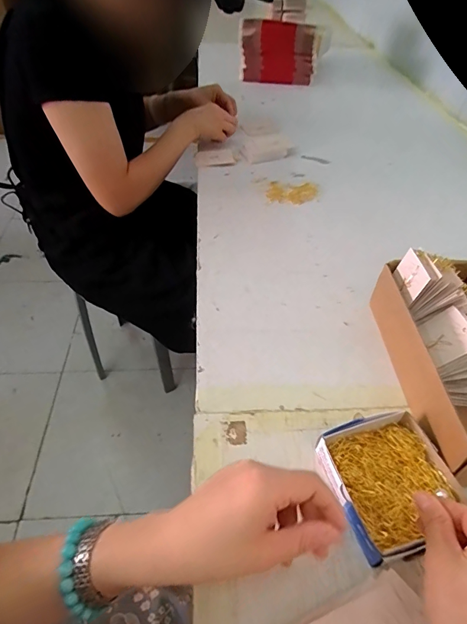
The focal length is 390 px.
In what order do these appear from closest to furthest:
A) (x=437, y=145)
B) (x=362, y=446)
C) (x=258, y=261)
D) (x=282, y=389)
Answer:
(x=362, y=446), (x=282, y=389), (x=258, y=261), (x=437, y=145)

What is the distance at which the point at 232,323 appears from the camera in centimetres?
51.3

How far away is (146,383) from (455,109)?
126.5 centimetres

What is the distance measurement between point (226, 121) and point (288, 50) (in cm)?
53.9

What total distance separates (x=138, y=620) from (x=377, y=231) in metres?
0.653

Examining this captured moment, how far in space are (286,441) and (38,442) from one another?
1.027 m

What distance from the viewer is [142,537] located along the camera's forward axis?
0.263 m

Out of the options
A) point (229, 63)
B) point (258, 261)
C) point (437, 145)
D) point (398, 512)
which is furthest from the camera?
point (229, 63)

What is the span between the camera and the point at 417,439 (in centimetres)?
38.3

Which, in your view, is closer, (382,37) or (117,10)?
(117,10)

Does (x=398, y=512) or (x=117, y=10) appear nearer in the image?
(x=398, y=512)

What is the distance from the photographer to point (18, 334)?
1.492 m

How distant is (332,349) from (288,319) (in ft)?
0.227

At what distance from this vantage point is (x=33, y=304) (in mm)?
1590

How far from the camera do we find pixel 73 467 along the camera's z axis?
3.733 feet

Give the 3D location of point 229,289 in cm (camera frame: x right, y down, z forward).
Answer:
(-0.5, -3.2, 55.1)

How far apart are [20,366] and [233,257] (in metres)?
1.110

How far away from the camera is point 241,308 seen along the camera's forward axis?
1.733 feet

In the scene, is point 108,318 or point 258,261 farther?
point 108,318

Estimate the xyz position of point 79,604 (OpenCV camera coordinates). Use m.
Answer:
(-0.104, 0.196, 0.260)

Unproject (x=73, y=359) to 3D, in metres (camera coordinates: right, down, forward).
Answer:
(-0.577, 0.169, 1.394)

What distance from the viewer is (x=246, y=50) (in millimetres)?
1213

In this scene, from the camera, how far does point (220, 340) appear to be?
0.491 m
